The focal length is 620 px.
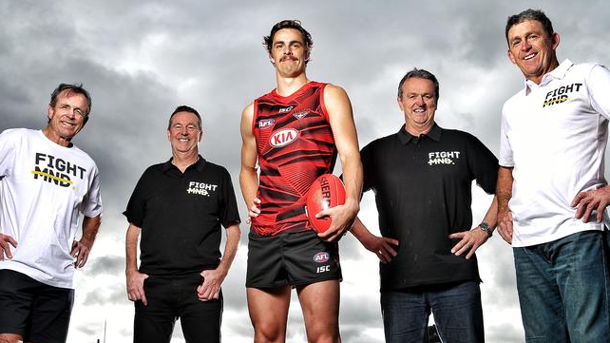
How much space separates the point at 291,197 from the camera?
15.4 ft

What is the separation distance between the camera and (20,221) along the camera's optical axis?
19.0 feet

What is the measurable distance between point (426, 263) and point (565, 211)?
122cm

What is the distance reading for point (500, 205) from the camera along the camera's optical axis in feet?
16.9

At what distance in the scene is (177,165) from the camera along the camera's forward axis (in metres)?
6.97

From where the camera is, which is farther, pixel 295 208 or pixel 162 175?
pixel 162 175

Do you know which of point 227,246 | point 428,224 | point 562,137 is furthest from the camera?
point 227,246

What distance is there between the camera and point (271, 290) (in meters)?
4.67

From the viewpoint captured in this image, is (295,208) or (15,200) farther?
(15,200)

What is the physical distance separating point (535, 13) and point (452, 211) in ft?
5.65

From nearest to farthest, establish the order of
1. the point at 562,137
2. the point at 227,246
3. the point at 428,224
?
the point at 562,137, the point at 428,224, the point at 227,246

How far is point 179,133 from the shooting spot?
6.94 m

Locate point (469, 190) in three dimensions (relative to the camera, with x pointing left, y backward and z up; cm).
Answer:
(-145, -546, -17)

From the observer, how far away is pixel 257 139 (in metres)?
5.03

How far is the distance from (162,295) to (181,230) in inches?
26.9

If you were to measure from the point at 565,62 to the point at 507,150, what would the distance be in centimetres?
81

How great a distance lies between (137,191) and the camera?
6.91 m

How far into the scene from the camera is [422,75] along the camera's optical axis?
5.88 meters

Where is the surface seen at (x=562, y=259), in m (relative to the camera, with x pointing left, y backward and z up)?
(-1.80, -4.34, -0.62)

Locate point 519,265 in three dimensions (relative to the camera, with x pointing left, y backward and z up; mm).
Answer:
(-1619, -4694, -711)

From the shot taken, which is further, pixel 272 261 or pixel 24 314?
pixel 24 314

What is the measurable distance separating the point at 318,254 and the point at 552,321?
1762 millimetres
